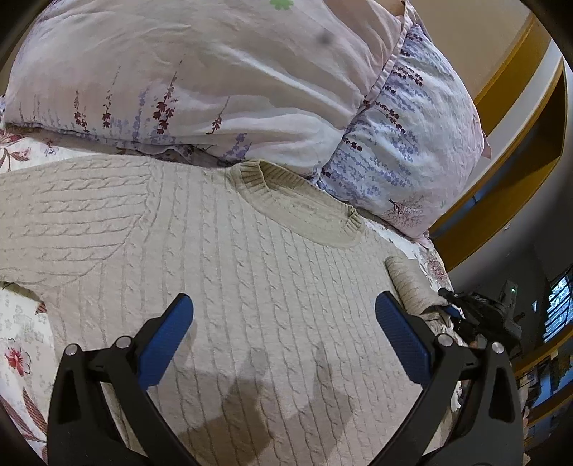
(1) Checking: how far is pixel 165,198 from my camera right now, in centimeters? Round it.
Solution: 17 cm
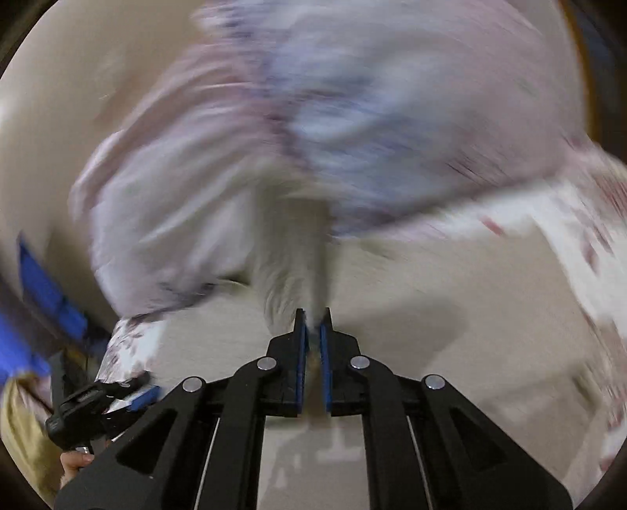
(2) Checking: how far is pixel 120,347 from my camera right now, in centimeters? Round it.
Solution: 38 cm
